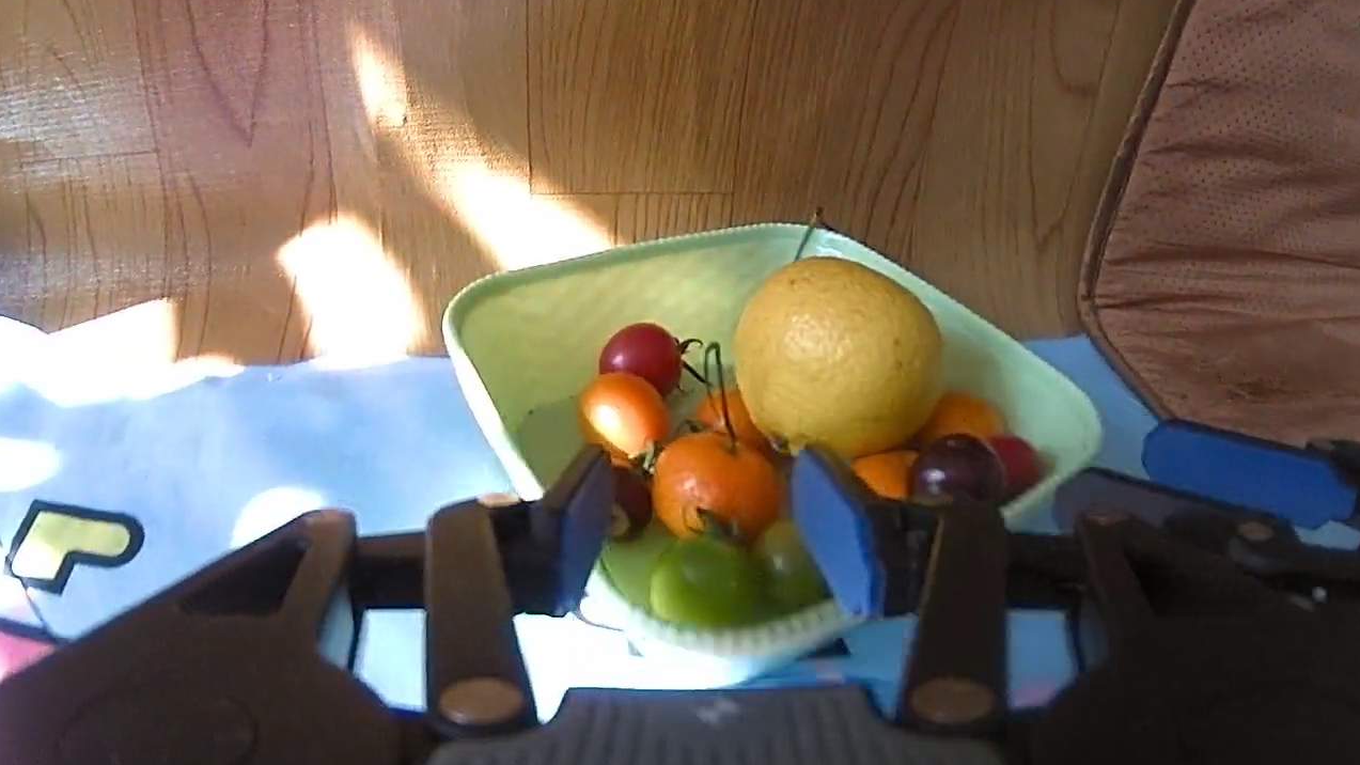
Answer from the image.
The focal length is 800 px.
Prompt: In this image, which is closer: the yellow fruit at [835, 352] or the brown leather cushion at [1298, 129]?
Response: the yellow fruit

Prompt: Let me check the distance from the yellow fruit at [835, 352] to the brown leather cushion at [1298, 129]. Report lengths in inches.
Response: 13.5in

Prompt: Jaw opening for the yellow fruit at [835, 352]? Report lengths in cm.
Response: 6.3cm

